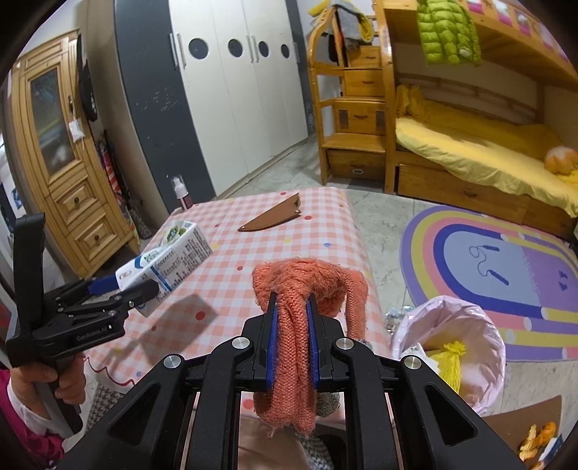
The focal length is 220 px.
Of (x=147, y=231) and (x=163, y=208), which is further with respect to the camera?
(x=147, y=231)

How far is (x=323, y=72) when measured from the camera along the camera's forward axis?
1115 millimetres

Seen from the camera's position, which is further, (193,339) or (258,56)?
(258,56)

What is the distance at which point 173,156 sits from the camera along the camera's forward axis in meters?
1.07

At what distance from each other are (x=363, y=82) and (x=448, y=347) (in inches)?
75.77

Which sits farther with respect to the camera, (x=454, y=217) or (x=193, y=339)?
(x=454, y=217)

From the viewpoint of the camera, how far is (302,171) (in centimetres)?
174.5

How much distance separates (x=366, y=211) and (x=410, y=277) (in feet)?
1.63

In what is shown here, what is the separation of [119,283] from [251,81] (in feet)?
6.02

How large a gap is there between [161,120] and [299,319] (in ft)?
4.28

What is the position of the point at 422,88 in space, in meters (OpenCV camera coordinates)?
(1.400, -1.687, 1.628)

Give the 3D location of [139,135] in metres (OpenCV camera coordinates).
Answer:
(-0.783, -0.569, 0.839)

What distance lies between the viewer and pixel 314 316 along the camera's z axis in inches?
3.84

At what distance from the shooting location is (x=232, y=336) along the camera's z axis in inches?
9.83

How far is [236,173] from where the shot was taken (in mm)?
1591

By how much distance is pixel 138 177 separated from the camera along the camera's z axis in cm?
106.7

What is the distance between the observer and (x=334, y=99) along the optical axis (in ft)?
4.43

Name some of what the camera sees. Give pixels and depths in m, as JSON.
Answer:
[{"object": "pink-lined bin", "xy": [451, 347], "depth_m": 0.388}, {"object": "orange knit glove", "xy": [300, 300], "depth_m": 0.111}]
